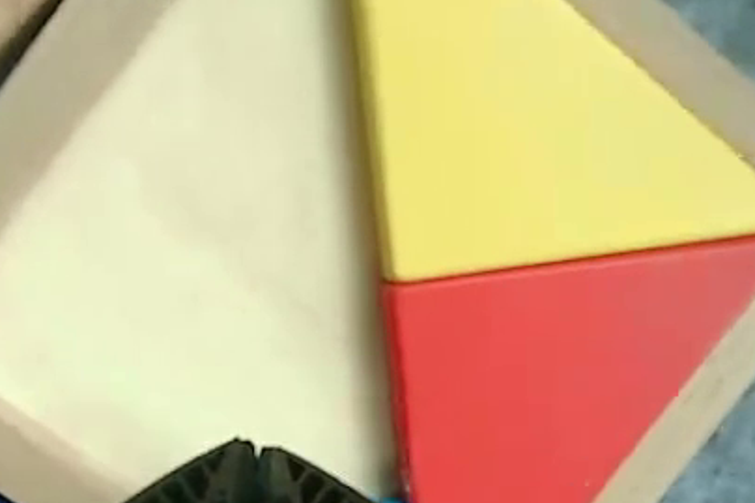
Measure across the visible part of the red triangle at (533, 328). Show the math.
Actual size: about 4.0 cm
Edges: (466, 275), (652, 422)
Apparent size = sqrt((652 - 466)^2 + (422 - 275)^2) = 237 px
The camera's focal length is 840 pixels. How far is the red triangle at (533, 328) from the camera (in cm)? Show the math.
Depth = focal length * actual size / apparent size = 840 * 4.0 / 237 = 14.2 cm
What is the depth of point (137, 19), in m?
0.124
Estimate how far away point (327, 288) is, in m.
0.136
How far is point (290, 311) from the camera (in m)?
0.136
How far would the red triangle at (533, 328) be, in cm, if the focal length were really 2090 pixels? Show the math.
Depth = focal length * actual size / apparent size = 2090 * 4.0 / 237 = 35.3 cm
